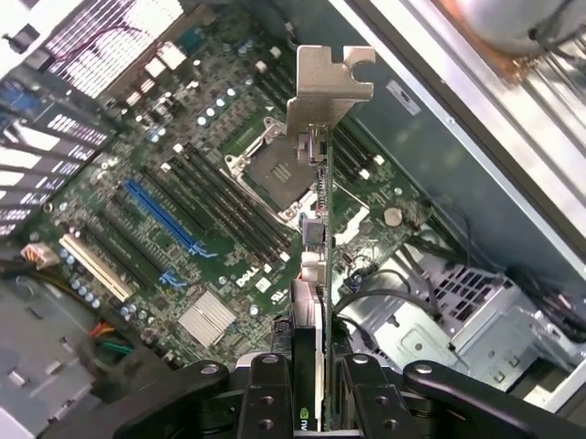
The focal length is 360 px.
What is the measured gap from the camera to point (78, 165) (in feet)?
1.135

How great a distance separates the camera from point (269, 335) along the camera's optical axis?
0.375m

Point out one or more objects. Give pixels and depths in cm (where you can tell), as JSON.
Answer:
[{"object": "gpu", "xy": [314, 209]}, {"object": "processor socket", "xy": [271, 169], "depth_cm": 36.7}, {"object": "green motherboard", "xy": [229, 238], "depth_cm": 36.8}]

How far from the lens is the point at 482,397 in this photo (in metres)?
0.086

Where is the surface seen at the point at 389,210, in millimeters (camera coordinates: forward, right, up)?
(373, 101, 13)

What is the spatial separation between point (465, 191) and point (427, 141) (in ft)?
0.177

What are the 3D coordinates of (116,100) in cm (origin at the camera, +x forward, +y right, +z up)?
(34.0, -16.7, 11.8)

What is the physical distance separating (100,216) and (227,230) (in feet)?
0.412

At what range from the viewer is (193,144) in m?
0.361

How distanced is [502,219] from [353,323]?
0.605 feet

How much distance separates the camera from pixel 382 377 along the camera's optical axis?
9.6 centimetres

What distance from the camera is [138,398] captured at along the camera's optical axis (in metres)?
0.084

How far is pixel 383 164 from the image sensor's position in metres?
0.375

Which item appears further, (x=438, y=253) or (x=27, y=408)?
(x=438, y=253)

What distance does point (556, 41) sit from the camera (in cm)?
38.0

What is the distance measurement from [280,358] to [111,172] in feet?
1.059

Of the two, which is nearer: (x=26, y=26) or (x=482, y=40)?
(x=26, y=26)

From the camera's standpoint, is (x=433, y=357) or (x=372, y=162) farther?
(x=372, y=162)
